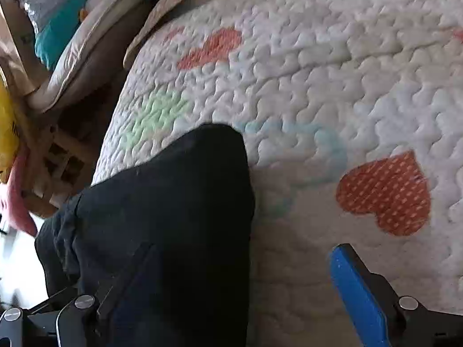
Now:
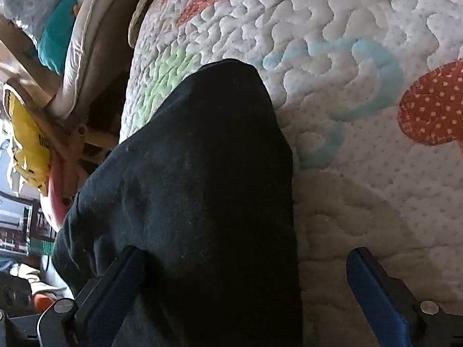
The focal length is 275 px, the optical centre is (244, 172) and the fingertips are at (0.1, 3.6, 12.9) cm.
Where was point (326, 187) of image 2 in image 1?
[277, 232]
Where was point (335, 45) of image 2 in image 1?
[303, 129]
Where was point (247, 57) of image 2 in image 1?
[234, 119]
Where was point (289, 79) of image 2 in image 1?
[263, 146]
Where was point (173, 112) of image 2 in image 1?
[178, 157]
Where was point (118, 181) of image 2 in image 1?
[120, 198]
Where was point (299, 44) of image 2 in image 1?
[276, 121]
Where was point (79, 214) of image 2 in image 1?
[76, 217]
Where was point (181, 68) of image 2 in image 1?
[175, 109]
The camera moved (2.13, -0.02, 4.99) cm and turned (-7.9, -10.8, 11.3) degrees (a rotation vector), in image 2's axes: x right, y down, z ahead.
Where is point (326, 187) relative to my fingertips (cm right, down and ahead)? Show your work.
In image 1: (277, 232)
Lens distortion: too large to triangulate
Depth ≈ 13.0 cm
Right of the camera = (x − centre x) × depth ÷ focal length = (326 − 244) × 13.0 ÷ 275 = 3.9 cm
Down from the camera = (y − centre y) × depth ÷ focal length = (187 − 172) × 13.0 ÷ 275 = 0.7 cm
From the fingertips = (right, down, depth) − fingertips = (3.9, 0.7, 13.0) − (0.1, 3.6, 12.9) = (3.8, -2.9, 0.1) cm
Would closing now pinch that exact spot? no
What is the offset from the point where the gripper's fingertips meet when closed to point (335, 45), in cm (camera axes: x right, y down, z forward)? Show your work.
In image 1: (303, 129)
Lens distortion: too large to triangulate
Depth ≈ 14.1 cm
Right of the camera ≈ 5.2 cm
Down from the camera ≈ -7.3 cm
From the fingertips = (right, down, depth) − fingertips = (5.2, -7.3, 14.1) − (0.1, 3.6, 12.9) = (5.1, -10.9, 1.2) cm
Would closing now pinch that exact spot? no
